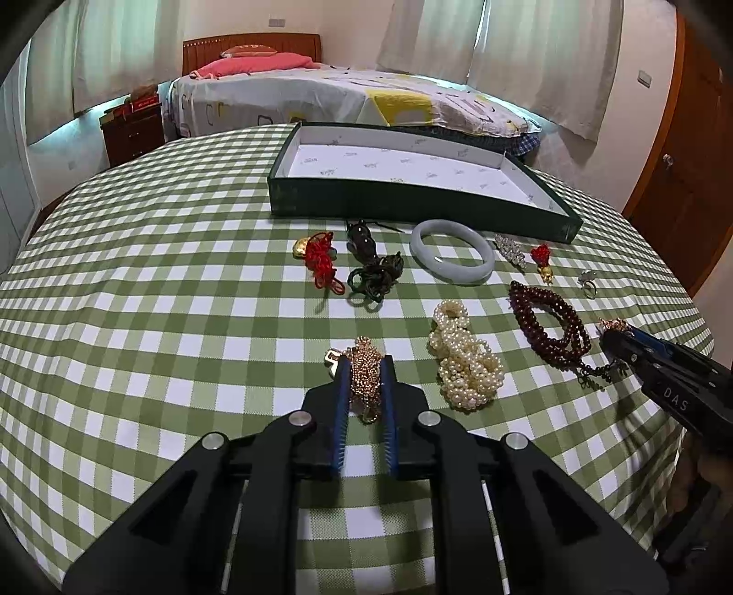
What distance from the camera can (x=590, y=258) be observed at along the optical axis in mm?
258

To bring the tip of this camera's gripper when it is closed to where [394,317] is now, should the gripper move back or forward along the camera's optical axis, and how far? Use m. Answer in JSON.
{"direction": "forward", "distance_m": 0.032}

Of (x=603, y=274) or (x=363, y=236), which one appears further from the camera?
(x=603, y=274)

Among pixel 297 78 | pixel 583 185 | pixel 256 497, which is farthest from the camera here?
pixel 583 185

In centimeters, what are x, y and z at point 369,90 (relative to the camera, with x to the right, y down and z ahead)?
(0.8, -43.3, 48.1)

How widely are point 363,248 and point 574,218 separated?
0.26 meters

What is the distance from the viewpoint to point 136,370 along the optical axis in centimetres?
11.2

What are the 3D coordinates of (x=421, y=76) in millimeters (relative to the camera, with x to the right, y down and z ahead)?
(394, -1545, 1521)

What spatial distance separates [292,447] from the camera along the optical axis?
0.07 m

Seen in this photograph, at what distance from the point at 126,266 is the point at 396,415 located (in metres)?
0.22

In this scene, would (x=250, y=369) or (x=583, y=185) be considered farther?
(x=583, y=185)

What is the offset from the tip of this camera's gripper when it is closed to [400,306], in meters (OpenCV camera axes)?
(0.021, -0.028, 0.039)

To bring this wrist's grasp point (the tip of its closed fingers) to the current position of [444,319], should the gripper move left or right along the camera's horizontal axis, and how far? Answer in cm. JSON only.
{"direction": "right", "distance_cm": 4.3}

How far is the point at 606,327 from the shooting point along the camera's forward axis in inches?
6.92

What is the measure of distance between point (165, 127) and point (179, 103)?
0.50 metres

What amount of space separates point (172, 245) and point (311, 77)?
0.76 metres

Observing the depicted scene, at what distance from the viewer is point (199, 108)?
1011 millimetres

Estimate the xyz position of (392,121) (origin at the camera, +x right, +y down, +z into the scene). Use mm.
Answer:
(61, -391, 544)

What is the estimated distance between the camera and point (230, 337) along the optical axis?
139 mm

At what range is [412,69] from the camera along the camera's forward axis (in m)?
1.52

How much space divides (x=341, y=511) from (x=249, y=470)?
0.05m

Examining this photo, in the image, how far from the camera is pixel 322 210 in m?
0.22

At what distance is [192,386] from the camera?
0.12 metres

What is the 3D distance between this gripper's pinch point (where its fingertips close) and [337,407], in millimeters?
46

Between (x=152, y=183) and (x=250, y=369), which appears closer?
(x=250, y=369)

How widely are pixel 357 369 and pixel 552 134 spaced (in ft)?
6.13

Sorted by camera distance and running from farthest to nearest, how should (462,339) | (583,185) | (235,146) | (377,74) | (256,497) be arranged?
(377,74), (583,185), (235,146), (462,339), (256,497)
